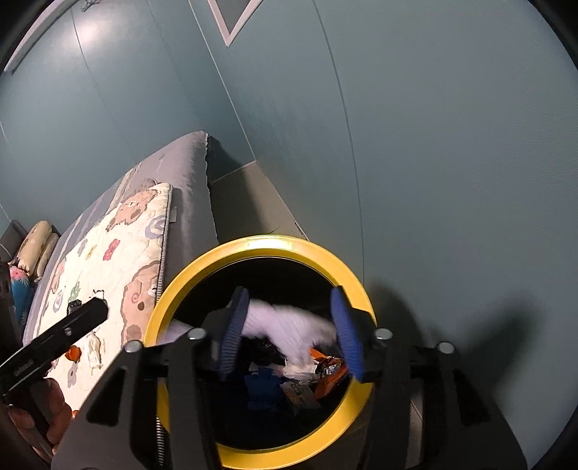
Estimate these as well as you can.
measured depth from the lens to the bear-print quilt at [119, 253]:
437 millimeters
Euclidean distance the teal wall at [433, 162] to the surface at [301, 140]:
341 millimeters
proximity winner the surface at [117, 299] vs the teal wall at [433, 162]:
the teal wall at [433, 162]
